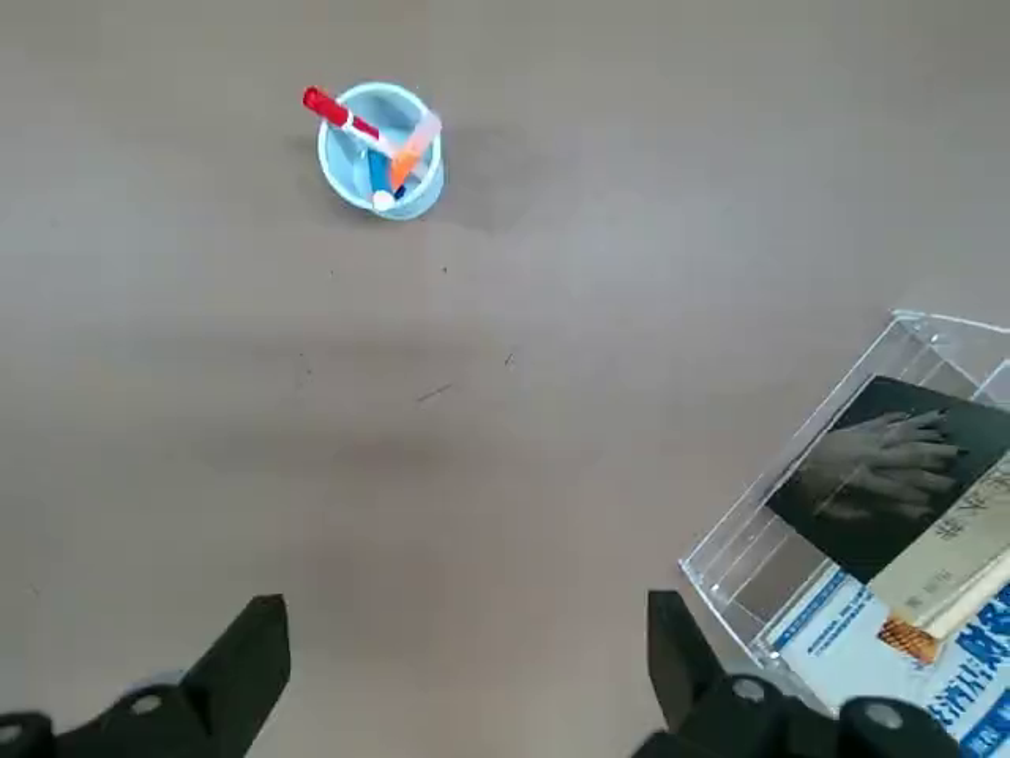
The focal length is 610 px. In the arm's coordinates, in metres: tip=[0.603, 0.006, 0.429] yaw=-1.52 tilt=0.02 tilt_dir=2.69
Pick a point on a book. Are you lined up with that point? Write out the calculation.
Book: at (900, 493)
Spot straight below the gripper: (503, 381)
Offset right in the picture: about 0.306 m
Offset up in the picture: about -0.075 m
Picture right, in the arm's axes = (cos(yaw), sin(yaw)) = (cos(-1.52), sin(-1.52)) = (0.051, -0.999)
Picture up, in the arm's axes = (-sin(yaw), cos(yaw)) = (0.999, 0.051)
Move = offset right * picture right + offset up * picture up = 0.306 * (0.051, -0.999) + (-0.075) * (0.999, 0.051) = (-0.059, -0.310) m
Target = tip + move = (0.603, 0.006) + (-0.059, -0.310) = (0.544, -0.304) m
Distance to move = sqrt((-0.059)^2 + (-0.310)^2) = 0.316 m
Lined up (within 0.02 m)? 0.316 >= 0.02, so no
